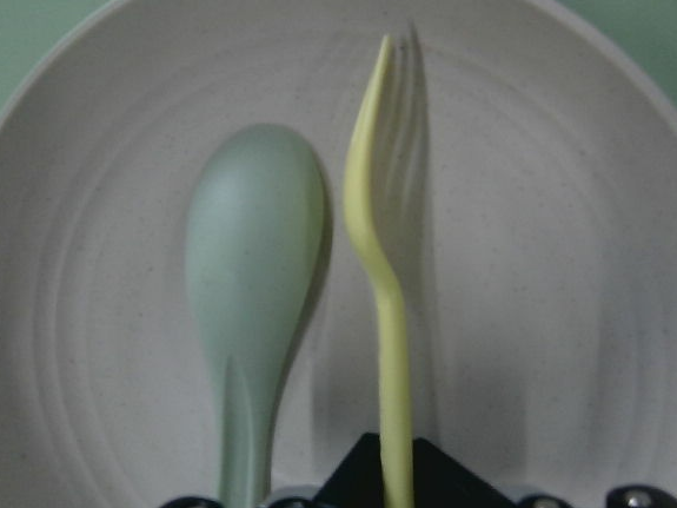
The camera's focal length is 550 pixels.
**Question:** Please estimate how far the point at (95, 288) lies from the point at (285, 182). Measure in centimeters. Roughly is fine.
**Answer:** I'd say 7 centimeters.

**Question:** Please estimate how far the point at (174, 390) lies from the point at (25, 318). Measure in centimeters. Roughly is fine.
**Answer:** I'd say 5 centimeters.

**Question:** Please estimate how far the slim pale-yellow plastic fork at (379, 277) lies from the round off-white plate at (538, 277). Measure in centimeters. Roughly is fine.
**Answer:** I'd say 4 centimeters.

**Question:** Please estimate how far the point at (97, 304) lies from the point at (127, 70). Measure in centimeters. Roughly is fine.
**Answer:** I'd say 7 centimeters.

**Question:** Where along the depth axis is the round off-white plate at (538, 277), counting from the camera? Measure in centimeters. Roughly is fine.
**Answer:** Approximately 14 centimeters.

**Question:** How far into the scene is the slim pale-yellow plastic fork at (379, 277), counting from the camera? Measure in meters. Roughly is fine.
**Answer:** Approximately 0.15 meters.

